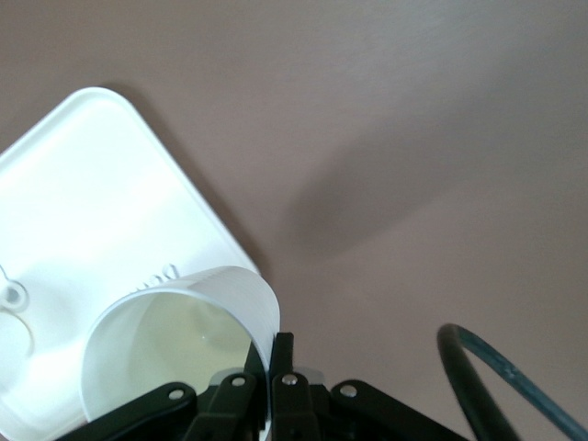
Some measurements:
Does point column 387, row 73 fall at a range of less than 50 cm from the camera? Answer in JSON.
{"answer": true}
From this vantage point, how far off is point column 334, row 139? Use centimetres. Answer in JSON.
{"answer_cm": 27.7}
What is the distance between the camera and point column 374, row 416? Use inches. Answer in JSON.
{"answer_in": 3.8}
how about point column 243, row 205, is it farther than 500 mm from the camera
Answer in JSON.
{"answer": false}
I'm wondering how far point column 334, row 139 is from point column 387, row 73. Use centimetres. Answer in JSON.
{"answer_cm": 6.1}
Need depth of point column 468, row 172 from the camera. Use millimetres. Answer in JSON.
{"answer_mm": 279}
